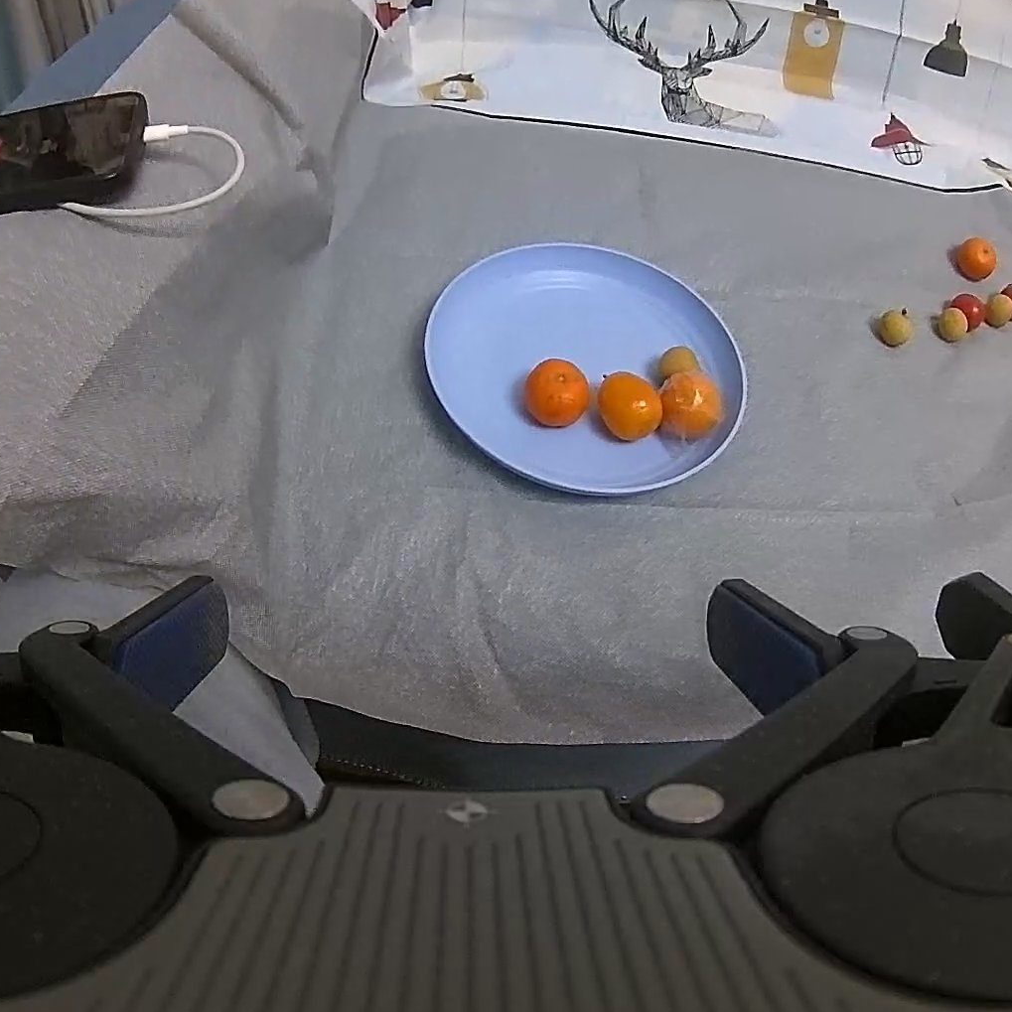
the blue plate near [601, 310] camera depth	48.0cm.
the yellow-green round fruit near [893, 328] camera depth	48.4cm.
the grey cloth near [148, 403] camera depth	29.5cm.
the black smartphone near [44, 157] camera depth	29.8cm.
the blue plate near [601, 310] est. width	19.5cm.
